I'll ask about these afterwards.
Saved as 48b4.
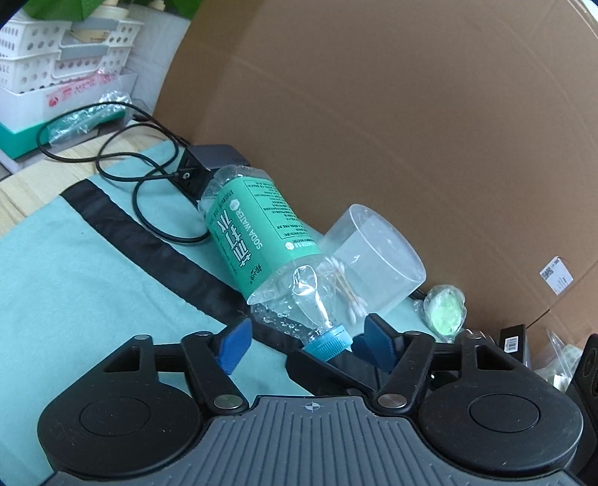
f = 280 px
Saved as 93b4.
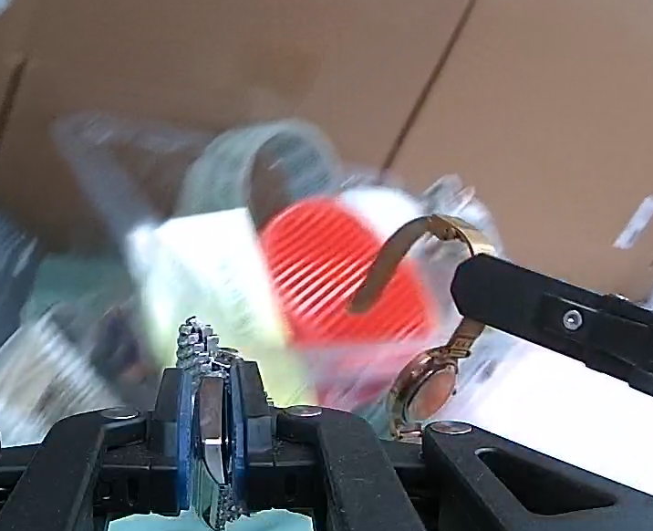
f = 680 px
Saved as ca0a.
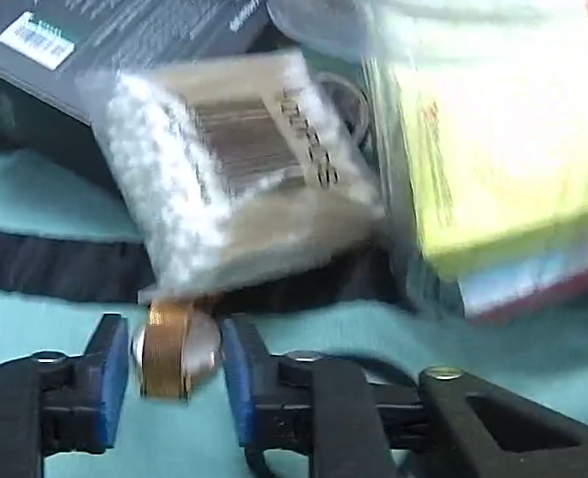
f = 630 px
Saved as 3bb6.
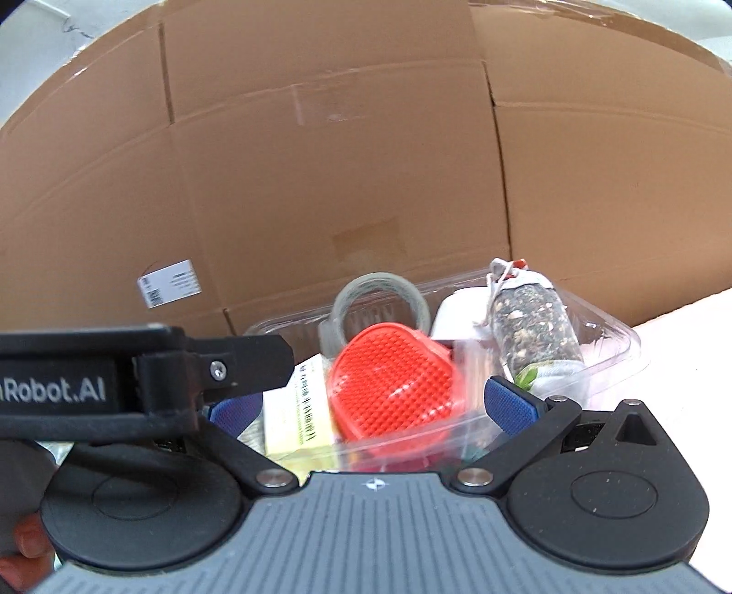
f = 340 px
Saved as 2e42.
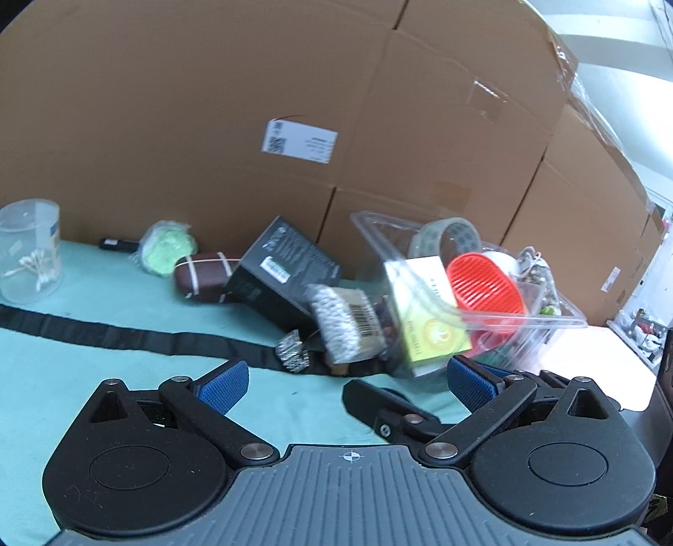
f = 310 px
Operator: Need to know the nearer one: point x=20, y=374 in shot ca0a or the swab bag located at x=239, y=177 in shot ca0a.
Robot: point x=20, y=374 in shot ca0a
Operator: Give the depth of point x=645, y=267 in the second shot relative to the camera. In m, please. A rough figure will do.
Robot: 1.19 m
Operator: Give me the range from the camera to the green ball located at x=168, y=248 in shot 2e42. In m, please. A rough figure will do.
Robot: 0.34 m
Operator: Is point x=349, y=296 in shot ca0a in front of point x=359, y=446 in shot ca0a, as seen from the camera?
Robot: nope
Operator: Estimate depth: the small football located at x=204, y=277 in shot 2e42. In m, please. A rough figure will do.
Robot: 0.31 m
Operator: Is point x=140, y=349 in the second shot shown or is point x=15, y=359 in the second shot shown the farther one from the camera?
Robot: point x=140, y=349 in the second shot shown
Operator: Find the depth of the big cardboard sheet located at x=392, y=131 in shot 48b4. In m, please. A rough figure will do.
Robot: 0.27 m
